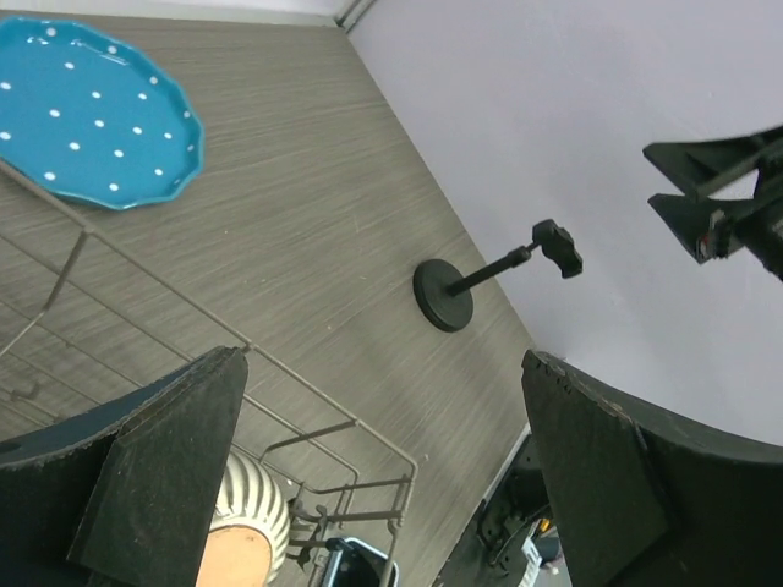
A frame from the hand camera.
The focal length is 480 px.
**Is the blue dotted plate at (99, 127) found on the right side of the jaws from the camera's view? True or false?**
False

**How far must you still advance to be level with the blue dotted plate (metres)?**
0.326 m

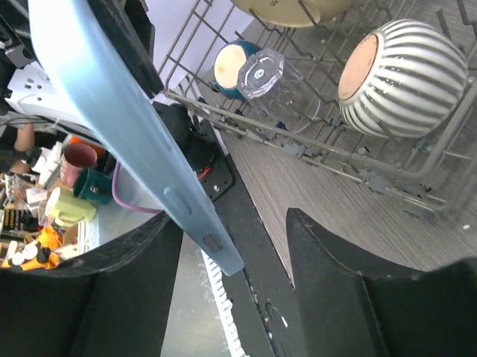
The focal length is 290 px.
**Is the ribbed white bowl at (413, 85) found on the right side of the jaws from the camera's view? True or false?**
True

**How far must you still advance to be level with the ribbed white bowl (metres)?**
0.118 m

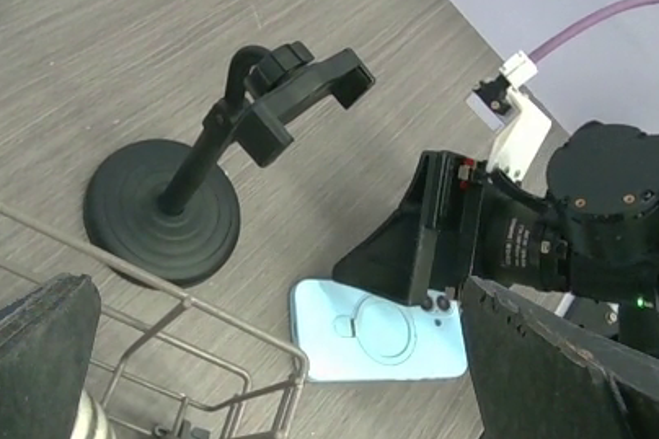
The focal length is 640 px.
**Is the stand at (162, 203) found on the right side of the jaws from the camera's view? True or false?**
False

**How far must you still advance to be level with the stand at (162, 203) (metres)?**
0.203 m

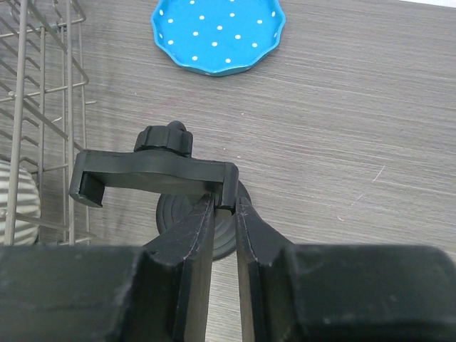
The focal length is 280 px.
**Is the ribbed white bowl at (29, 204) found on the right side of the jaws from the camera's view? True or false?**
False

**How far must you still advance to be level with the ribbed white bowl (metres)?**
0.049 m

